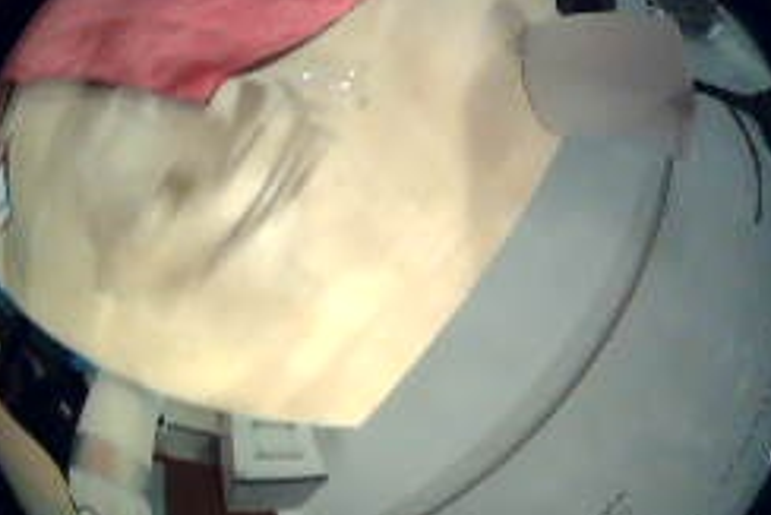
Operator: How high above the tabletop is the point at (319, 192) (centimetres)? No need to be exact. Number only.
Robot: 0
